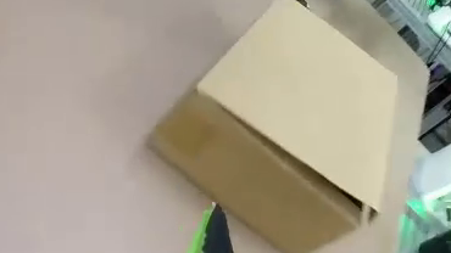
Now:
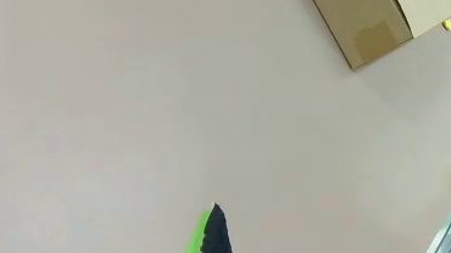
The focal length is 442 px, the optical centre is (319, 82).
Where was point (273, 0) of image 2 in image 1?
[111, 129]
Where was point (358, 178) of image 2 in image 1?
out of view
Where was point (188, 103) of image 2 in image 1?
out of view
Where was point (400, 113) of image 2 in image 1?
hidden
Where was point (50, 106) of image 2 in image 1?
out of view
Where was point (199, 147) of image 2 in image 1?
out of view
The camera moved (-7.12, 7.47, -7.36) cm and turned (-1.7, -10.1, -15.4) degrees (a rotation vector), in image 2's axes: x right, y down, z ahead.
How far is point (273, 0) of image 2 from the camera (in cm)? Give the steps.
Match in image 1: (111, 129)
Lens distortion: too large to triangulate
Depth ≈ 45.2 cm
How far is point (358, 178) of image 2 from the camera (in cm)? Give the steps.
Match in image 1: out of view, so can't triangulate
Depth ≈ 43.9 cm
